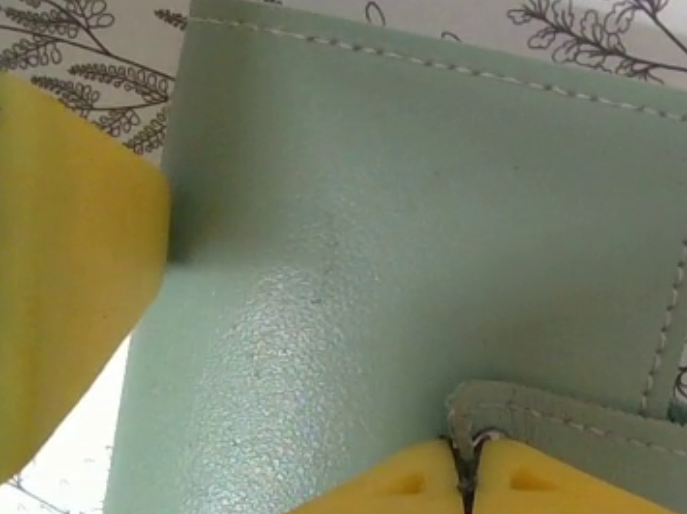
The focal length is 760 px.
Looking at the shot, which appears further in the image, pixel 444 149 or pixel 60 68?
pixel 60 68

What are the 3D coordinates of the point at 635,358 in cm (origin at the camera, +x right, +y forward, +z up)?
(3.7, 9.3, -1.3)

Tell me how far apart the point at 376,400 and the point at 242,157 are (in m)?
0.036

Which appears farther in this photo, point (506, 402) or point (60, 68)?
point (60, 68)

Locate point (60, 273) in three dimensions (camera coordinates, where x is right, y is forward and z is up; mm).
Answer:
(-25, 72, -1)

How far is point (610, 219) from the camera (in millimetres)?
91

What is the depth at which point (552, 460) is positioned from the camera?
0.083m

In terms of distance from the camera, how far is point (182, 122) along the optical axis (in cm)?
10.3

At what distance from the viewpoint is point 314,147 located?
0.315ft

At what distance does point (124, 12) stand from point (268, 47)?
0.112ft

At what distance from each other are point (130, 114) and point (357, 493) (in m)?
0.071

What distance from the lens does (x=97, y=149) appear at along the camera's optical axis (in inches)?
3.01

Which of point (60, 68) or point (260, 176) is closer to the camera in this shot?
point (260, 176)

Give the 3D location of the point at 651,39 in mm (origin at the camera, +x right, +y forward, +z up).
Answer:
(44, 102, 31)

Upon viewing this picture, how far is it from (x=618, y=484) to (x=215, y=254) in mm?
60

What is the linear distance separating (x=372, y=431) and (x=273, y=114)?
1.67 inches

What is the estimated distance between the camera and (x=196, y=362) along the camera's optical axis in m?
0.106

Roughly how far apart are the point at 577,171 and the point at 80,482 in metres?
0.095

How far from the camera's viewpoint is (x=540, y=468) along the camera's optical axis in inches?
3.23

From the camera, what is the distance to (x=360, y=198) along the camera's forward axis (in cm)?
9.6

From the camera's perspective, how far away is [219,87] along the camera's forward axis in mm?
99
